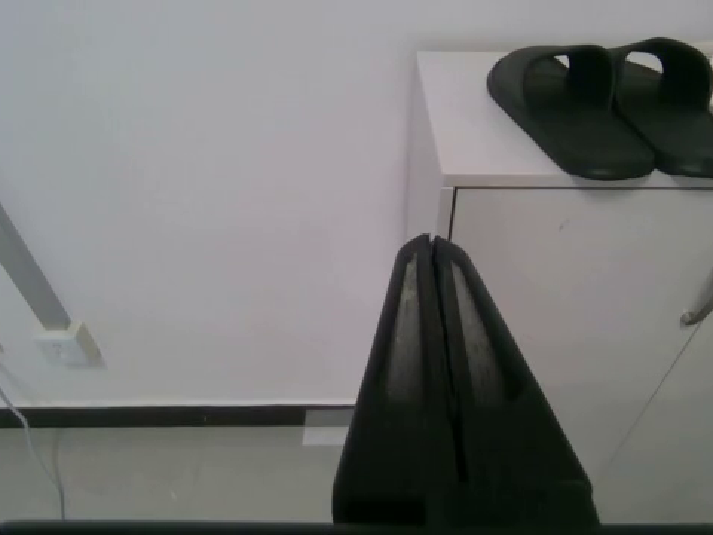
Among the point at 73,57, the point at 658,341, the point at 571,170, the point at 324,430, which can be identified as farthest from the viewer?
the point at 324,430

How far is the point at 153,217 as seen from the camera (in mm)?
761

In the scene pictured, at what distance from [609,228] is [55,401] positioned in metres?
1.13

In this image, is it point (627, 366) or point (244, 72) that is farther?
point (244, 72)

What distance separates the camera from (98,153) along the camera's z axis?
0.69 meters

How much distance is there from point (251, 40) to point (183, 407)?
77.9cm

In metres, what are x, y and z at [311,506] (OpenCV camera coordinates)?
(-0.094, 0.492, 1.000)

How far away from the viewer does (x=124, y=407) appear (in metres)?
1.07

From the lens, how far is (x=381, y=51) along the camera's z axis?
60.9 cm

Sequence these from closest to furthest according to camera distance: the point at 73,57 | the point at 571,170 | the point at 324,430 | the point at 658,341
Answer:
the point at 571,170 → the point at 658,341 → the point at 73,57 → the point at 324,430

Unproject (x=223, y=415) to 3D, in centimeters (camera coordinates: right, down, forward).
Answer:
(-29.2, 32.5, 108.2)

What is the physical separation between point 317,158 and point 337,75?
0.390ft

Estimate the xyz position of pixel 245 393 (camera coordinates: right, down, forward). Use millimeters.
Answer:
(-236, 268, 1049)

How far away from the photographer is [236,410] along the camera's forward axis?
1074mm

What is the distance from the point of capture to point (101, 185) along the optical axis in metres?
0.73

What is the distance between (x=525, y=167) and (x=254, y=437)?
93.0 centimetres

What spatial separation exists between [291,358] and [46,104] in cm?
57.4

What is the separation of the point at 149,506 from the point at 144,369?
0.922 ft

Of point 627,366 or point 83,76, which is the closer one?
point 627,366

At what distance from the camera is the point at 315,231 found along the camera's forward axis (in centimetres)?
77.3

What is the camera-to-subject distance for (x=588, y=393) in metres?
0.55

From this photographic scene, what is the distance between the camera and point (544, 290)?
43.8cm
